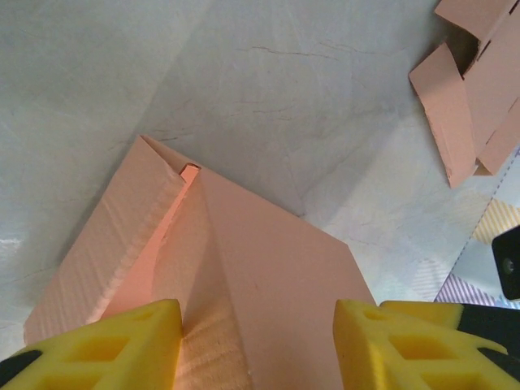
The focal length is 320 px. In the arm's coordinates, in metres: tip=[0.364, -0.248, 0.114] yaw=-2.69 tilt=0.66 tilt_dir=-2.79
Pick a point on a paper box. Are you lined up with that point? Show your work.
Paper box: pixel (262, 328)
Where the gripper would land if lowered straight down: (258, 316)
Gap right in the picture ≈ 0.000 m
Gap up in the picture ≈ -0.001 m
Picture right, in the arm's axes = (cos(yaw), sin(yaw)) = (cos(-2.69), sin(-2.69)) = (-0.900, -0.436)
Picture up, in the arm's axes = (-sin(yaw), cos(yaw)) = (0.436, -0.900)
Move = gap right × picture right + gap up × picture up = 0.000 × (-0.900, -0.436) + (-0.001) × (0.436, -0.900) = (0.000, 0.001) m
Target = tip + move = (0.364, -0.248) + (0.000, 0.001) = (0.364, -0.247) m
Distance to move = √(0.000² + 0.001²) = 0.001 m
Lined up (within 0.02 m)? 0.001 < 0.02, so yes
